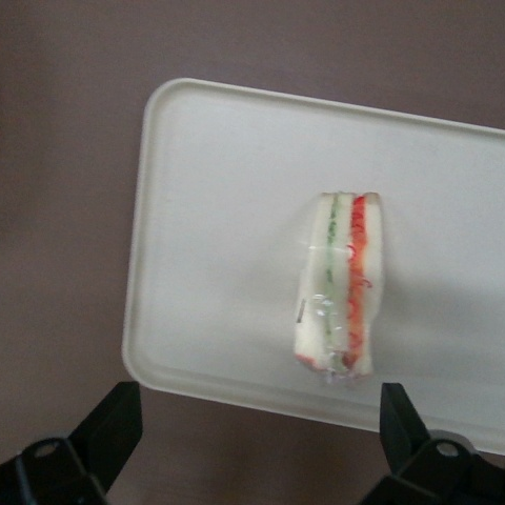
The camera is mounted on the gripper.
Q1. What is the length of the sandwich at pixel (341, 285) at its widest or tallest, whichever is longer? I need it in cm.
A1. 14.4

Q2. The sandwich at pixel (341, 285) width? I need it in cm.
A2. 6.1

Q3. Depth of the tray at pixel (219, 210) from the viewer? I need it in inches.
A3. 13.3

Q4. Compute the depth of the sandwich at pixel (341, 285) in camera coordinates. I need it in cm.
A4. 29.2

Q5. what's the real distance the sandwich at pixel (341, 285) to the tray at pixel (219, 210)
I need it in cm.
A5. 12.1

